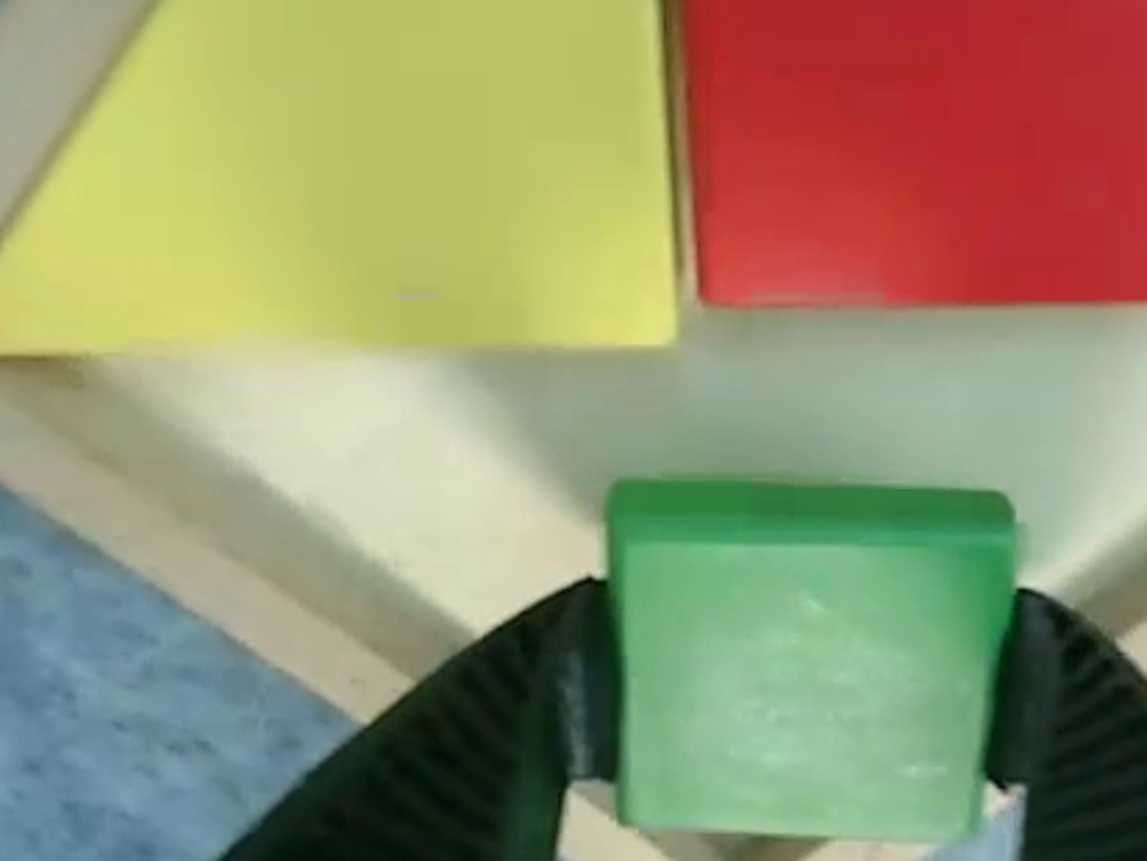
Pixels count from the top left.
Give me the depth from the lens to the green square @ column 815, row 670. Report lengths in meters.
About 0.112 m.
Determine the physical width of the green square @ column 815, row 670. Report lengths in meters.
I'd estimate 0.034 m.
